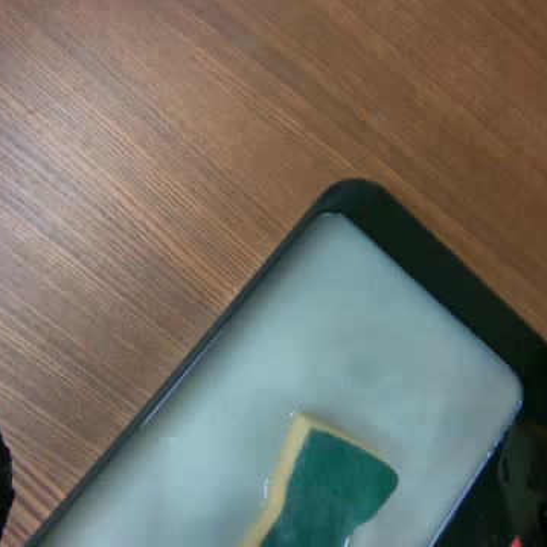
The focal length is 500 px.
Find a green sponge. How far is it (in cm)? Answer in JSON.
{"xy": [335, 483], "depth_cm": 24.0}
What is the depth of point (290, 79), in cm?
30.2
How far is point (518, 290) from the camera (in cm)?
31.4
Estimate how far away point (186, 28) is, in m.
0.293
